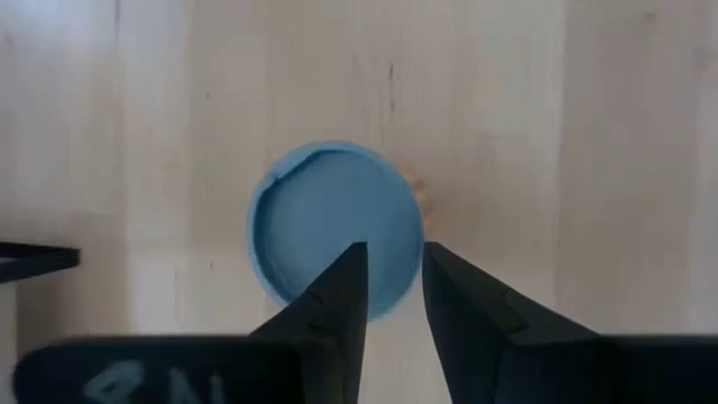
est. distance pixel x=366, y=189 to pixel x=169, y=88 (inches): 6.0
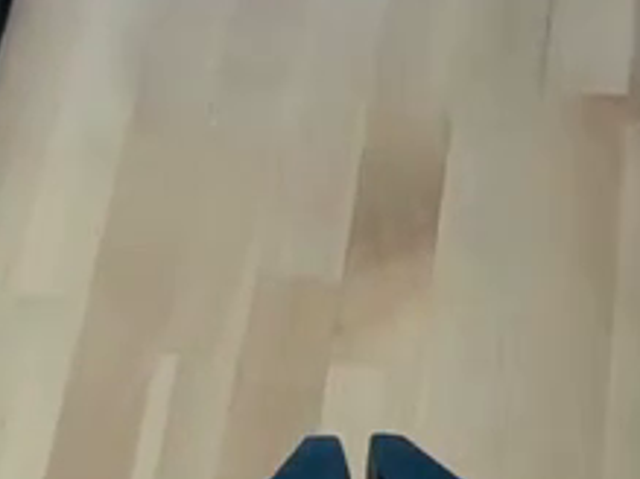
est. distance pixel x=153, y=65 to pixel x=255, y=267 (inches): 6.0
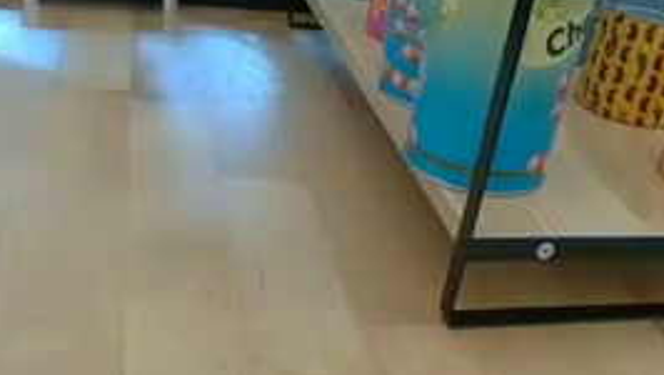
est. distance pixel x=635, y=306 to pixel x=488, y=41 (inches): 5.8
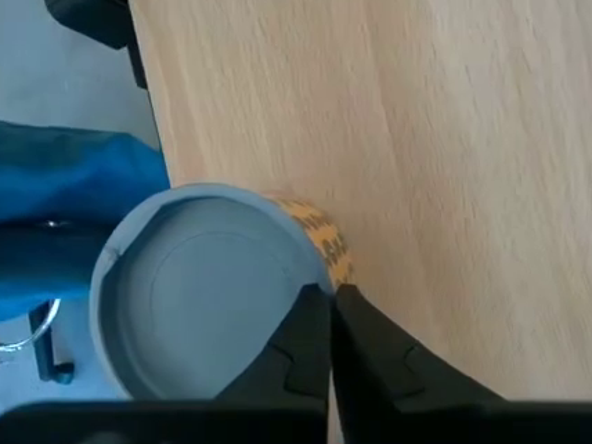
est. distance pixel x=490, y=307 to pixel x=526, y=60 (inches): 3.0
